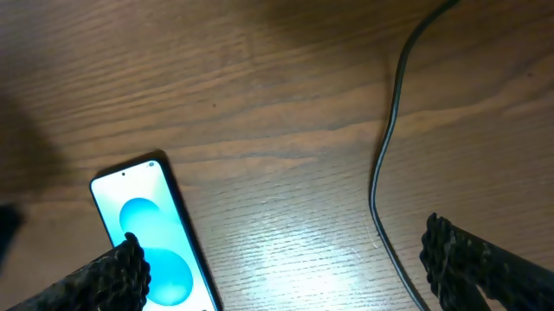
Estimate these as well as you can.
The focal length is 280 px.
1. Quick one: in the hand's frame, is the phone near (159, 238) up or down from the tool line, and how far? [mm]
Down: 94 mm
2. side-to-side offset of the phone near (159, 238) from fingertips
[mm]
Left: 99 mm
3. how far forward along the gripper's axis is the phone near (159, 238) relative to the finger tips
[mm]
Approx. 116 mm
